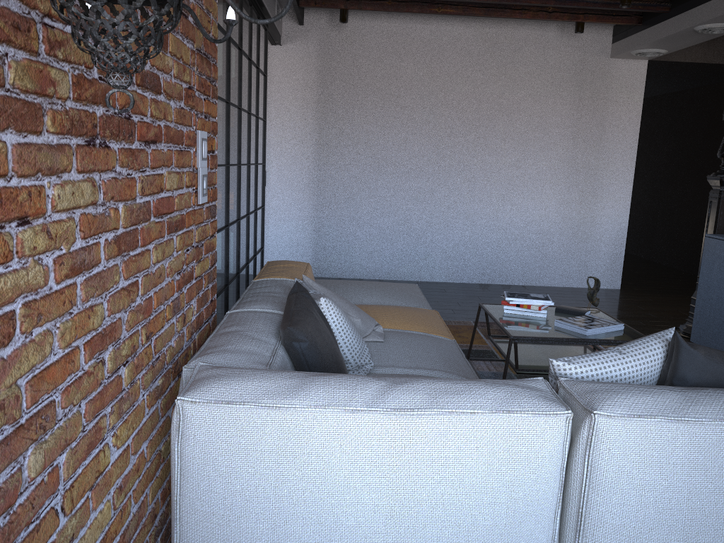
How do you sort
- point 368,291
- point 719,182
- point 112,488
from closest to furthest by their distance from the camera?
1. point 112,488
2. point 368,291
3. point 719,182

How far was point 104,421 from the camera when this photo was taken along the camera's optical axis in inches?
55.8

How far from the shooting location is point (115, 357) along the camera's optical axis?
4.83 ft

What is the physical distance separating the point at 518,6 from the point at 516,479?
5182mm

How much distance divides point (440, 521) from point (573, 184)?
5714 millimetres

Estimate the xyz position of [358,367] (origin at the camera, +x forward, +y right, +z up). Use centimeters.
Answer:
(257, -1, -38)

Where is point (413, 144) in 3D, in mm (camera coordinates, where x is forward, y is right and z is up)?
(6563, 544, 1371)

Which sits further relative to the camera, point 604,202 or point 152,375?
point 604,202

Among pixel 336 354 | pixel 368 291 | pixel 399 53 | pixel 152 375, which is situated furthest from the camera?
pixel 399 53

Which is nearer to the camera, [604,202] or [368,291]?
[368,291]

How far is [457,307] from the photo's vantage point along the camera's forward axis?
18.5 feet

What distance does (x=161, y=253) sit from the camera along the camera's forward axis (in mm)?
1814

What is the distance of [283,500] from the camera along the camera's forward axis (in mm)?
1577

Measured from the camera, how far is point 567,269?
684 centimetres

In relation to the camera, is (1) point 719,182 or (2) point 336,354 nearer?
(2) point 336,354

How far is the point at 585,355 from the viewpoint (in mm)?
1935

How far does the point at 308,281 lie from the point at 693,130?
7237 millimetres

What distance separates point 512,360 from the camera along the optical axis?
3491 millimetres

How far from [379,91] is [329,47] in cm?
66

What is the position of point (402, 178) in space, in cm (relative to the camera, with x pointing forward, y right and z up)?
(662, 43, 103)

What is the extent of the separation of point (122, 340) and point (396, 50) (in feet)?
18.1

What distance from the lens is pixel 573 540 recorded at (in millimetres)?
1685

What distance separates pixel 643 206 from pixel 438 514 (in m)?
9.17
